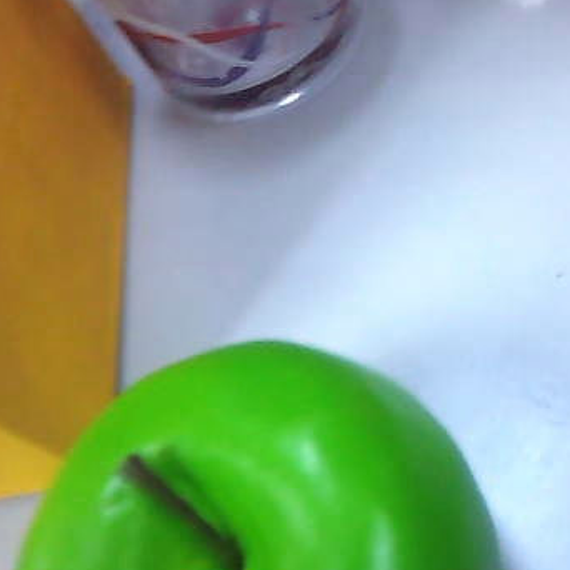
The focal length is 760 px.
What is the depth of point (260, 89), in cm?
23.5
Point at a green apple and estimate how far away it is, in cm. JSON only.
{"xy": [259, 557], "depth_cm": 10.8}
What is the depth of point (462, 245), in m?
0.202
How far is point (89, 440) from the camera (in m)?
0.128
